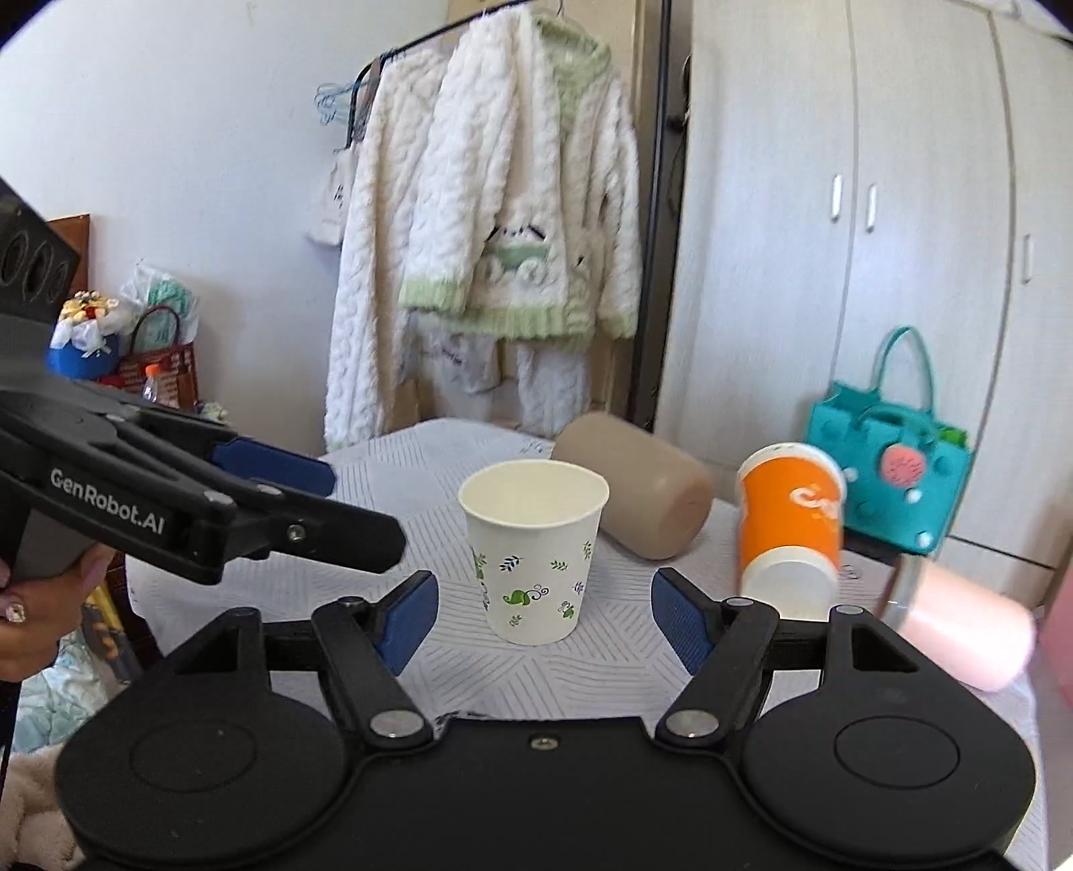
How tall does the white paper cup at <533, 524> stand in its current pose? I'd say 3.1 inches.
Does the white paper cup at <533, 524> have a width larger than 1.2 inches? Yes.
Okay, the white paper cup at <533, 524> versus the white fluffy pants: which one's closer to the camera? the white paper cup
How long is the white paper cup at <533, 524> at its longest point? I'd guess 3.8 inches.
